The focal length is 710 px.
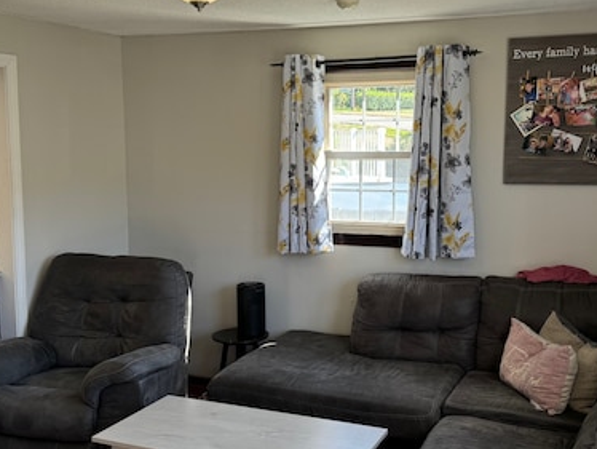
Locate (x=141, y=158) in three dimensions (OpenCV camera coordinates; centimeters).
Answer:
(-106, -44, 489)

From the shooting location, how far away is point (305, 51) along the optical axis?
4.36 m

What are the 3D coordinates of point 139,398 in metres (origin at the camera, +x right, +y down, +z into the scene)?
(-0.74, 0.82, 3.36)

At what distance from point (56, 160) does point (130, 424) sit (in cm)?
201

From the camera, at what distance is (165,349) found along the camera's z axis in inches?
144

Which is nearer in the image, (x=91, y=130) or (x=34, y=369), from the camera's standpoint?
(x=34, y=369)

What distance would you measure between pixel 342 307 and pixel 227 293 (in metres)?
0.80

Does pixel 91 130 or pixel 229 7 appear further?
pixel 91 130

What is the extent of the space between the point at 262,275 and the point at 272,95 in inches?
44.9

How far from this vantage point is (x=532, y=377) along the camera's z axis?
10.6ft

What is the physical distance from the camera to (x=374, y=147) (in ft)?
14.1

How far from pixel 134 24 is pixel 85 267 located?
1.47 m

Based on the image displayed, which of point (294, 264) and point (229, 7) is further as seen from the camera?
point (294, 264)

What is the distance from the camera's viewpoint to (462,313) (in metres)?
3.79

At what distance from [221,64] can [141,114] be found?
0.68 meters

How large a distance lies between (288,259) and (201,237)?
64 cm

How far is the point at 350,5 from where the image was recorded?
3533 mm

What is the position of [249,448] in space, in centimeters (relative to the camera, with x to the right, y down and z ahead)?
(-18, 84, 267)

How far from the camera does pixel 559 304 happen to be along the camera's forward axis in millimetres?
3613

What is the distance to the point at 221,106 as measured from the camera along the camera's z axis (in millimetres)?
4621

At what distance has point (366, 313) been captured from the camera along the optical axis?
397cm
